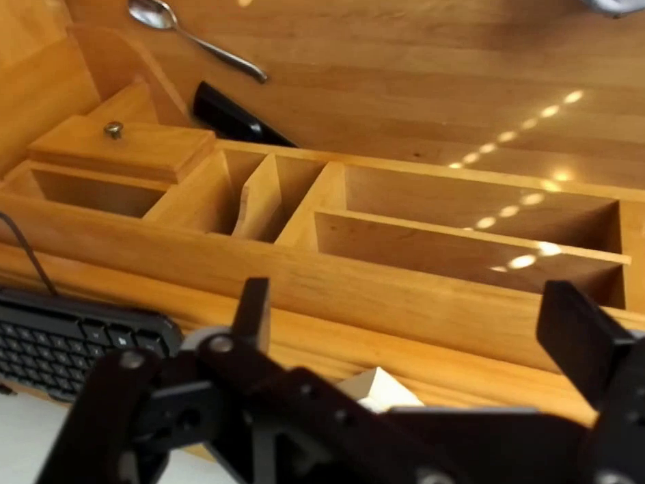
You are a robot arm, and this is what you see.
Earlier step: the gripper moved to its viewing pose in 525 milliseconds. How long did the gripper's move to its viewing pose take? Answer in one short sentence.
The move took 525 milliseconds.
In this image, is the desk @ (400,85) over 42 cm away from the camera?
yes
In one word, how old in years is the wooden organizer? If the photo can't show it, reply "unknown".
Unknown
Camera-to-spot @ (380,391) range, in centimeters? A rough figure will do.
27 cm.
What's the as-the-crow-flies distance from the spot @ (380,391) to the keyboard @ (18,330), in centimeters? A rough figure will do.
Straight line: 29 cm.
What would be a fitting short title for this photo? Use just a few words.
Gripper above a wooden desk organizer
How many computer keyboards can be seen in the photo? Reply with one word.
One
